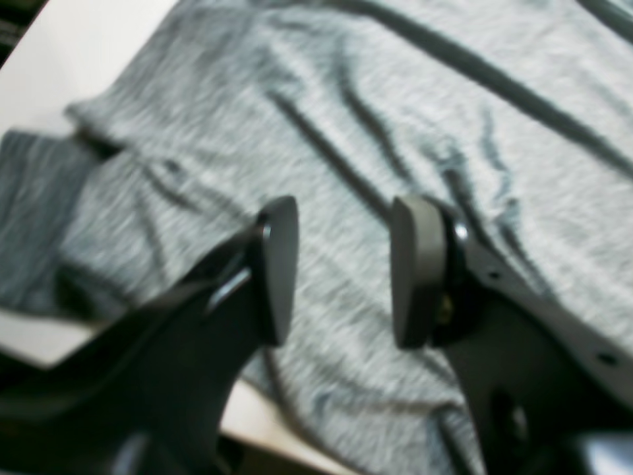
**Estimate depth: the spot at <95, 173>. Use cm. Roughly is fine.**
24

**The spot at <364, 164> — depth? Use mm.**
233

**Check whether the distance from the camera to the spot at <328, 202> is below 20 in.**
yes

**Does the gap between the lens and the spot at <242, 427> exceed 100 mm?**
yes

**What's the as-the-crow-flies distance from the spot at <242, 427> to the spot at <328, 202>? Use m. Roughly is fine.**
0.14

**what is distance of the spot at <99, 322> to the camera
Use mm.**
215

